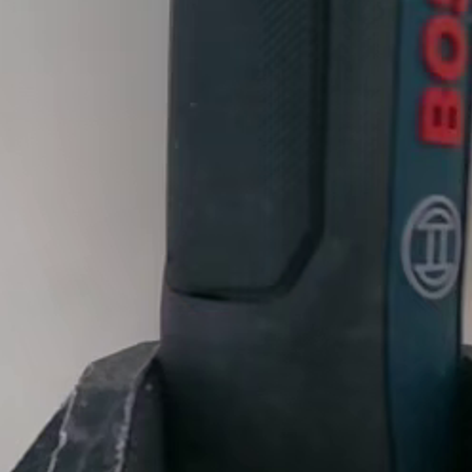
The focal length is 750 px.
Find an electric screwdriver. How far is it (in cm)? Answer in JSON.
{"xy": [324, 10], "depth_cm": 6.9}
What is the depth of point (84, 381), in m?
0.081
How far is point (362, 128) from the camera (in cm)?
7.1
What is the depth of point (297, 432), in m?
0.076
